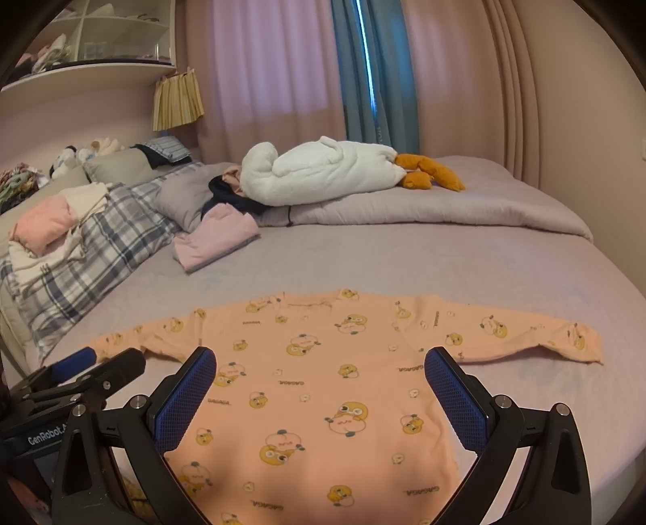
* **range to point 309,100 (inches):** 48
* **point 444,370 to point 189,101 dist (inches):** 74
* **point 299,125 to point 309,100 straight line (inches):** 7
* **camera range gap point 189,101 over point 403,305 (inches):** 30
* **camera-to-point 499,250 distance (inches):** 20
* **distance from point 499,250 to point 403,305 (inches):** 14
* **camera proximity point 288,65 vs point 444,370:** point 444,370
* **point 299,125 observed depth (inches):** 52
